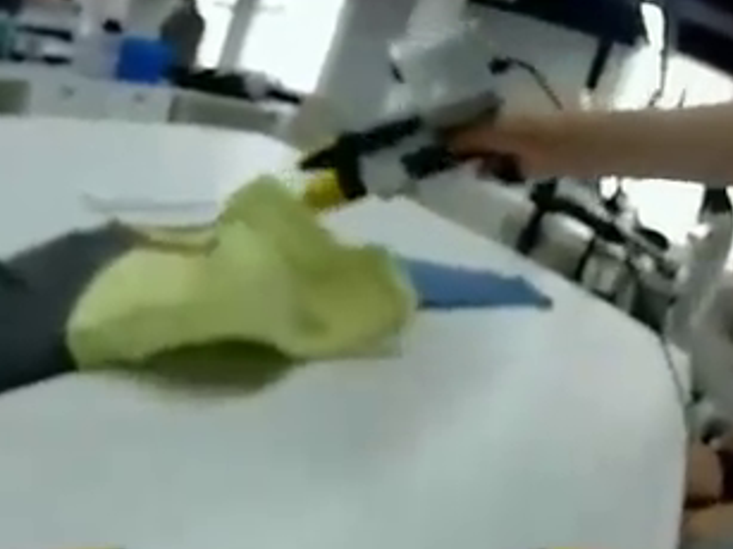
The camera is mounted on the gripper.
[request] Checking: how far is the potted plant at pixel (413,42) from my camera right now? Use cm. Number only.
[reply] not in this picture
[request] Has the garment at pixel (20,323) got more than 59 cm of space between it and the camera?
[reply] nope
